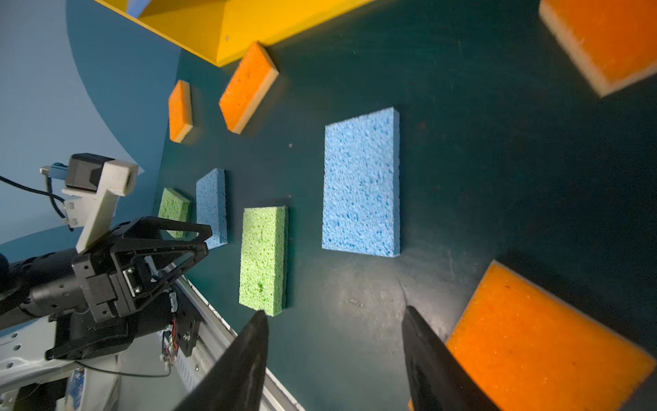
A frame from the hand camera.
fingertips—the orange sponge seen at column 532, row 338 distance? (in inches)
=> Approximately 4.9 inches.
